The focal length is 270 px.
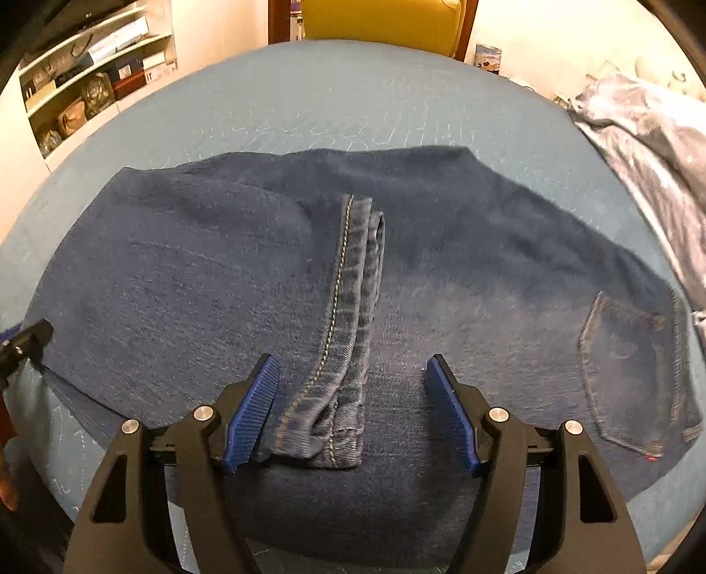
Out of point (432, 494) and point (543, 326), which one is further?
point (543, 326)

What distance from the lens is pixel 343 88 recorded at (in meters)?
0.372

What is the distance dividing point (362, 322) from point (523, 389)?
0.299 feet

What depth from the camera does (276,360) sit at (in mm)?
113

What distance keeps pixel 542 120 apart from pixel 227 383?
0.839 m

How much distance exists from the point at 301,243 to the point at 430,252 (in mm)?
76

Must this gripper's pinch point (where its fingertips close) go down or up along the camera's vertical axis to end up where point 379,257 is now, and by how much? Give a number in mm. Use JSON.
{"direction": "up", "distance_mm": 56}

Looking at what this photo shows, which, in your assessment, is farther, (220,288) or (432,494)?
(220,288)

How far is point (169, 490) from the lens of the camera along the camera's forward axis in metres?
0.078

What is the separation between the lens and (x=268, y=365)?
10.1cm

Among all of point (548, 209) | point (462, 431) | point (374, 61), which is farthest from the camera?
point (374, 61)

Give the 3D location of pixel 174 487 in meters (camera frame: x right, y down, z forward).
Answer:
(-0.084, 0.090, 0.079)

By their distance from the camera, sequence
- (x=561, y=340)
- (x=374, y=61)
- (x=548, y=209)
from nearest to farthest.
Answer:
(x=561, y=340) < (x=548, y=209) < (x=374, y=61)

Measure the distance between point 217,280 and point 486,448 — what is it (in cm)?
14.5

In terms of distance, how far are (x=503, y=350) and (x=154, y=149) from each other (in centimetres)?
41.2

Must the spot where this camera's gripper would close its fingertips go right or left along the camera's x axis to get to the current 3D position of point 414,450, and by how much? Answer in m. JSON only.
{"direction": "right", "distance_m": 0.023}

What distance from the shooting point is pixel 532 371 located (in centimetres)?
12.0

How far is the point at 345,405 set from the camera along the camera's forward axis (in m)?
0.109

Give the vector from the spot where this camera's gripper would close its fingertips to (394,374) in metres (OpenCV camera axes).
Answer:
(0.016, 0.000, -0.011)

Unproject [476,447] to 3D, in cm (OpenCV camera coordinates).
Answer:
(3.4, 4.4, 6.3)

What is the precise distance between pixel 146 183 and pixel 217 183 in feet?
0.289

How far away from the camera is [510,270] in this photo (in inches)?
6.04

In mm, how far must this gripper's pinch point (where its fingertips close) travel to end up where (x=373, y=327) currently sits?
21

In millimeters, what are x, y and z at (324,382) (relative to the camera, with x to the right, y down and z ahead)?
(-14, 39, 113)

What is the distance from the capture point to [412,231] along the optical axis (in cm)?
16.3

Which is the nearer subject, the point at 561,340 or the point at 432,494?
the point at 432,494

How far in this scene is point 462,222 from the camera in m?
0.170
